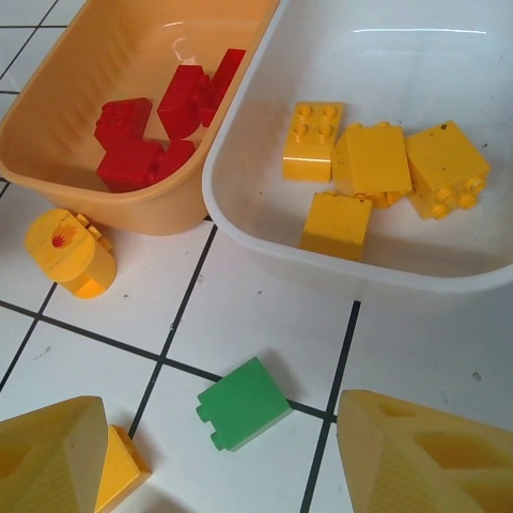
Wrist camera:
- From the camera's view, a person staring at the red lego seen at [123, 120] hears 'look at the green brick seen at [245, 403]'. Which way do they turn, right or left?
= right
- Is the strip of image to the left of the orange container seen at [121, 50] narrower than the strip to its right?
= yes
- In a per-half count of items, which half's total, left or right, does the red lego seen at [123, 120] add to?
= left
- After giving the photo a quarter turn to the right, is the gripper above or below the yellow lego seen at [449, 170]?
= above
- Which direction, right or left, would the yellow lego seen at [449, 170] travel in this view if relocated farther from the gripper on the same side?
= right
